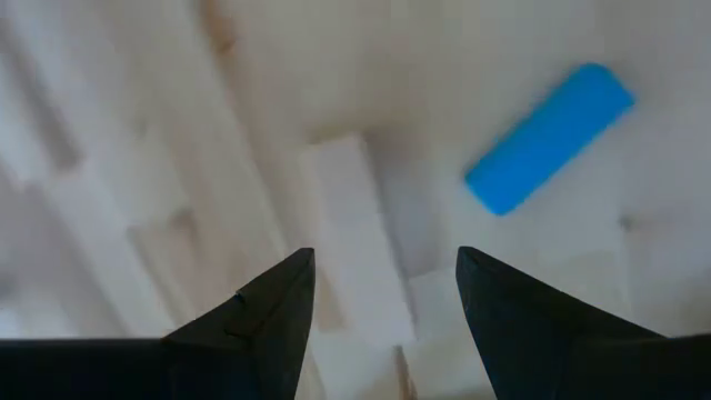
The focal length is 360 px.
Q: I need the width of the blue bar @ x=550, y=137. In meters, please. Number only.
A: 0.028
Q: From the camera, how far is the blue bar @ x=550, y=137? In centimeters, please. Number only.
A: 16.4
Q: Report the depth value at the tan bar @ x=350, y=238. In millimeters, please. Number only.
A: 200
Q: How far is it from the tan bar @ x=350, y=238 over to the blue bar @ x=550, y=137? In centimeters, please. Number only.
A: 11.1
